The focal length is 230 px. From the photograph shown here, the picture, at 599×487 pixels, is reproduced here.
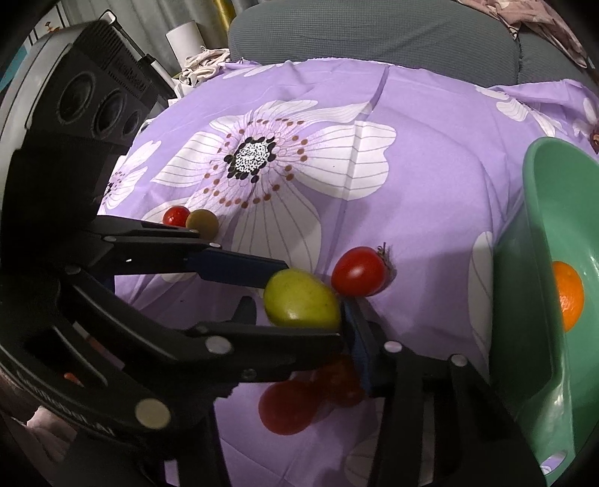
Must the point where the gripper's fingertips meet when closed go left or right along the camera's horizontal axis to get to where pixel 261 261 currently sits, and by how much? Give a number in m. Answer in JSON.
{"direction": "left", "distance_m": 0.023}

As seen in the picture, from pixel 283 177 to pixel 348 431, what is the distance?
0.174 metres

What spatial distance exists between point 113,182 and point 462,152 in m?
0.475

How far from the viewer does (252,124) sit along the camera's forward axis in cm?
20.1

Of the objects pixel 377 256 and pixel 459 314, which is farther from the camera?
pixel 377 256

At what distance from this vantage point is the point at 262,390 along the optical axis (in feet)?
0.346

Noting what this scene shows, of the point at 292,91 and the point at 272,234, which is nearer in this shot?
the point at 272,234

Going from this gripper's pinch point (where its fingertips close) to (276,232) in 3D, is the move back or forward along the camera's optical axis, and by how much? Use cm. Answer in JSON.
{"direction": "forward", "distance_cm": 3.1}

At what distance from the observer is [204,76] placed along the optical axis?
0.497m

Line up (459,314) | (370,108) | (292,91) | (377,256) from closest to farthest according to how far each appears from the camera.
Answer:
1. (459,314)
2. (377,256)
3. (370,108)
4. (292,91)

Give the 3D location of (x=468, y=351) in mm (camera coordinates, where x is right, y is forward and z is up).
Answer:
(72, 71, -46)

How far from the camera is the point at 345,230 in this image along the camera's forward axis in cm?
14.5

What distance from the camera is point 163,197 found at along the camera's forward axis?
190 millimetres

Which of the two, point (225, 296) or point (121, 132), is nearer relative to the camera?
point (121, 132)

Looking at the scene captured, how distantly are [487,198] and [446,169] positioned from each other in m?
0.035

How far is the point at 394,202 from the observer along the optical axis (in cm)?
13.5

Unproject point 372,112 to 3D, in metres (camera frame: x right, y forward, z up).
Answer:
(0.069, 0.186, 0.127)

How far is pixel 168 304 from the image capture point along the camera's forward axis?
149 mm

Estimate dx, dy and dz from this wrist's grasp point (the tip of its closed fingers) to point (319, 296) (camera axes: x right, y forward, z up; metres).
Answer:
(0.007, -0.029, 0.014)

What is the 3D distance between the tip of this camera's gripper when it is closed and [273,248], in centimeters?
4.7

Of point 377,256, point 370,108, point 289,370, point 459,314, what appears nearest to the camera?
point 289,370

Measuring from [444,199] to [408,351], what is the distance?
0.095m

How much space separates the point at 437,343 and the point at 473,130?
0.234 m

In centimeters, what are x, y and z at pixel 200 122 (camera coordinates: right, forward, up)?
(-15.7, 29.7, 19.1)

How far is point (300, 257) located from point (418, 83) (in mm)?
328

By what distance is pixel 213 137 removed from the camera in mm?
217

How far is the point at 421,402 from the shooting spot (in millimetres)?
45
